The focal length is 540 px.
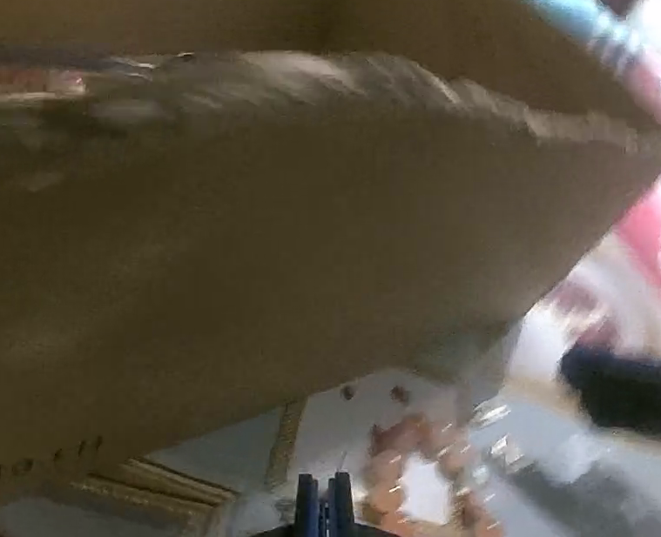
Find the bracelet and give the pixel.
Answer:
(429, 494)

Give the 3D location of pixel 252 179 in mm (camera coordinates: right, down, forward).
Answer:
(-10, -12, 68)

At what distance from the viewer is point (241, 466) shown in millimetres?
139

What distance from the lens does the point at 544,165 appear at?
0.364ft

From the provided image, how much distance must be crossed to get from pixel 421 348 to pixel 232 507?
0.298ft

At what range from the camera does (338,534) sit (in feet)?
0.303

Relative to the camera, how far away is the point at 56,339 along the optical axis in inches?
2.80

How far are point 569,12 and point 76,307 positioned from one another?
79.8 centimetres

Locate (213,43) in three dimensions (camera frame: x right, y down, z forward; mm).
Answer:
(-62, -126, 271)

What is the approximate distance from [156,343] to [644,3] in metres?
3.041

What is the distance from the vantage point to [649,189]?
0.179 meters

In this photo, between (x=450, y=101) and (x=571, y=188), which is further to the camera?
(x=571, y=188)

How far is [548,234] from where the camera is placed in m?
0.155

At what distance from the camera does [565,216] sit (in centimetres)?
15.0

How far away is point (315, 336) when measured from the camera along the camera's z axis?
0.410 feet

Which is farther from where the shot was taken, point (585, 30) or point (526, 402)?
point (585, 30)

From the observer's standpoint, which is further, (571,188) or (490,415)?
(490,415)
